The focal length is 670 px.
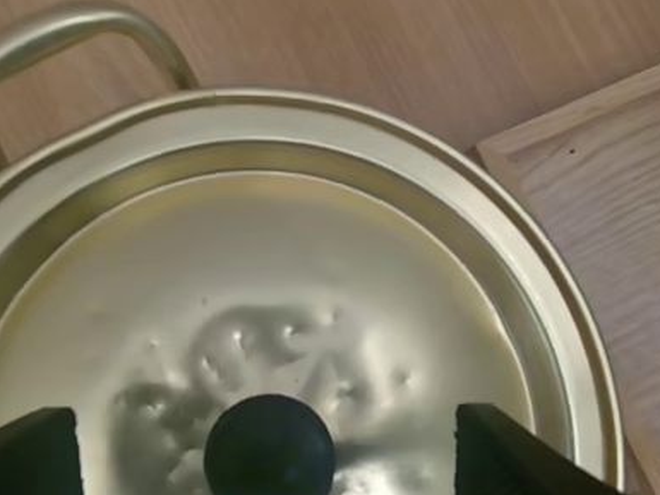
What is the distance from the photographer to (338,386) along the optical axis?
0.150 meters

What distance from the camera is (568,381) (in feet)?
0.533

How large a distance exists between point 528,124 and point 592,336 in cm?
9.1

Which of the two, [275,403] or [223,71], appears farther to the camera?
[223,71]

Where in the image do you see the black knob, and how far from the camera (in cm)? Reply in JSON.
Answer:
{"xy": [270, 459], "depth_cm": 12.3}

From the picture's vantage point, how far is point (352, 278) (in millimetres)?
159

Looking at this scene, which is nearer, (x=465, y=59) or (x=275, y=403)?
(x=275, y=403)

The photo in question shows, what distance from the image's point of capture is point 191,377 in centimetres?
14.7

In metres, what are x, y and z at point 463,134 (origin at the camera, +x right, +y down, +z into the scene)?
(0.050, -0.042, 0.251)

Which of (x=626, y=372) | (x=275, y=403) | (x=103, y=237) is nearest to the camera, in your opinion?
(x=275, y=403)

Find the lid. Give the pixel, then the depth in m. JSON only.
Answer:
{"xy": [242, 269], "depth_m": 0.155}

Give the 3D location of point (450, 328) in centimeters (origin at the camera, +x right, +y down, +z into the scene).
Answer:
(2.9, 2.0, 16.2)

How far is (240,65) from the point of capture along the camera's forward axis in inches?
9.63

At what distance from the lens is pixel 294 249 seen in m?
0.159

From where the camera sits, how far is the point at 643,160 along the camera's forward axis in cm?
24.9

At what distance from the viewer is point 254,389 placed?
0.147 metres

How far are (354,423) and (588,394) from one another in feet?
0.197

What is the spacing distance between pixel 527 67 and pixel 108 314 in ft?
0.618

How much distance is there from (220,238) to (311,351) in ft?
0.111
